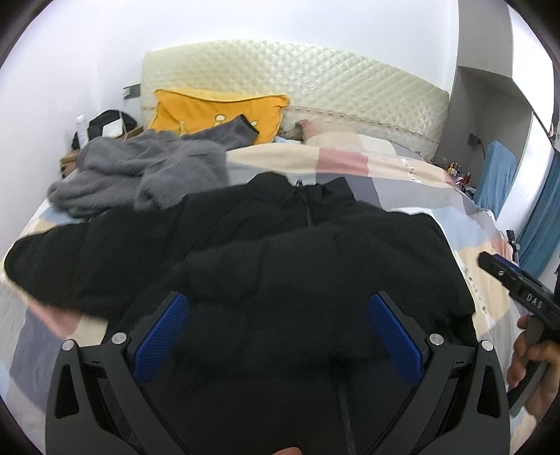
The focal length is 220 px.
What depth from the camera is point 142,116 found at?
35.17 inches

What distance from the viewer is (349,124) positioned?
936 millimetres

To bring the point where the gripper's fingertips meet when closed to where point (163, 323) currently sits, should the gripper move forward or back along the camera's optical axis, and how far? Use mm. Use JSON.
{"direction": "back", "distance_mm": 49}

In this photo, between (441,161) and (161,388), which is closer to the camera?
(161,388)

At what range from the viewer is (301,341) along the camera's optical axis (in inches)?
7.38

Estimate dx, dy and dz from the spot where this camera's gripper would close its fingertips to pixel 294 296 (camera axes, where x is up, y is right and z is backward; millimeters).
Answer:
(-33, 17, -82)

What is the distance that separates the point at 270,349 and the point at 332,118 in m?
1.031

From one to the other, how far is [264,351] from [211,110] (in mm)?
918

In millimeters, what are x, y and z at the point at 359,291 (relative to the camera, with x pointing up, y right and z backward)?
(-67, 90, -218)

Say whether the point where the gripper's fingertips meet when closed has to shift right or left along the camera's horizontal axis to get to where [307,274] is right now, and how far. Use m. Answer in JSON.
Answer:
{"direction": "right", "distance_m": 0.033}

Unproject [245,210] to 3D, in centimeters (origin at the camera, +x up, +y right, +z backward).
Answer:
(3.1, -5.1, -34.2)

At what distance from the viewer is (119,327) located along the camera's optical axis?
0.186 metres

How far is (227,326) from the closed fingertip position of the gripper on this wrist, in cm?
10.2

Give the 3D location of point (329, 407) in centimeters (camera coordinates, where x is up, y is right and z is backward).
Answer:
(-15.8, 4.7, -13.8)

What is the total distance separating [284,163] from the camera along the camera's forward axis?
60.3 centimetres

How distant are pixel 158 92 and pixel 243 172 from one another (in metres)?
0.701

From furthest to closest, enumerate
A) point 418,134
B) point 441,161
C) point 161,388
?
1. point 441,161
2. point 418,134
3. point 161,388

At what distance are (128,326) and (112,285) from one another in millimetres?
67

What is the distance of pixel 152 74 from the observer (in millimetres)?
742

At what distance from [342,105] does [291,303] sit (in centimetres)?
100.6

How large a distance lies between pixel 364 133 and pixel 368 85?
0.265 meters

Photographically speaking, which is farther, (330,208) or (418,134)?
(418,134)

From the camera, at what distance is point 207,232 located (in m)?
0.312

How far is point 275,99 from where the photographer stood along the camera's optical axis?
79.8 centimetres

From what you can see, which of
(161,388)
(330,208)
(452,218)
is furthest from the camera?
(452,218)

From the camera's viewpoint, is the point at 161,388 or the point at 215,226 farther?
the point at 215,226

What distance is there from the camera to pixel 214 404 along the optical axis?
0.139 m
